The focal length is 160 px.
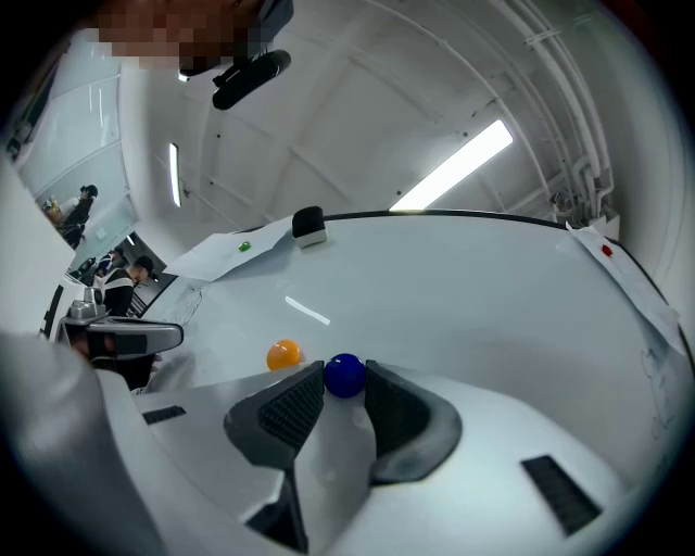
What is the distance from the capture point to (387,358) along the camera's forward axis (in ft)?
0.364

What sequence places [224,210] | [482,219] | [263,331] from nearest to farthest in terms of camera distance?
[263,331] → [482,219] → [224,210]

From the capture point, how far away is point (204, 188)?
273.8 cm

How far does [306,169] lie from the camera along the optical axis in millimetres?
2172

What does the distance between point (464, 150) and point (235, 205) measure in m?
4.005

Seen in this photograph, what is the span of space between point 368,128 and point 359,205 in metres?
1.050

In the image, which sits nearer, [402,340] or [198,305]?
[402,340]

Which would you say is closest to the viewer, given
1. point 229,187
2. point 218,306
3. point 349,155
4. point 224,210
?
point 218,306

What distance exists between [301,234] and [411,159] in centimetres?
215.3

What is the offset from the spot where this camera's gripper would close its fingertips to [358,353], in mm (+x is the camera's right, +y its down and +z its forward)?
(17, 3, 13)

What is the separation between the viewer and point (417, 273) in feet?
0.555

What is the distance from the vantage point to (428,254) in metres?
0.188

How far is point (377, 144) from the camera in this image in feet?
5.450

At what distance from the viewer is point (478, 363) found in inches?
3.54

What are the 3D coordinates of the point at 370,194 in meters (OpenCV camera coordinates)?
(0.350, -1.210, 2.152)

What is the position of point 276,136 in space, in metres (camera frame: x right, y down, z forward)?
(-1.040, -2.152, 1.868)

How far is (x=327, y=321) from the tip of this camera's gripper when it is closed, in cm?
4.5

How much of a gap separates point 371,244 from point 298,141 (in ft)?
8.657

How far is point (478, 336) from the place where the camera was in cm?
10.4

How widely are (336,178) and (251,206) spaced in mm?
1973

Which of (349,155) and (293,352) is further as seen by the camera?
(349,155)

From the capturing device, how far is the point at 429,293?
14.6cm

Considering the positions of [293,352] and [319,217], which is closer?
[293,352]

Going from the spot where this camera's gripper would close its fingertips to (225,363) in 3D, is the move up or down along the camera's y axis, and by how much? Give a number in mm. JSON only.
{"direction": "down", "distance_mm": 29}

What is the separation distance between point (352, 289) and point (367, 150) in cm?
229.7

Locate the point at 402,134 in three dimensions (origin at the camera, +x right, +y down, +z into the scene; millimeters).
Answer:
(653, -1700, 1474)

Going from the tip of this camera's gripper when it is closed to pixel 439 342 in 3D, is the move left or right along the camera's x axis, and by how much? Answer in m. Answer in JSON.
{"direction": "right", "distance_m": 0.078}
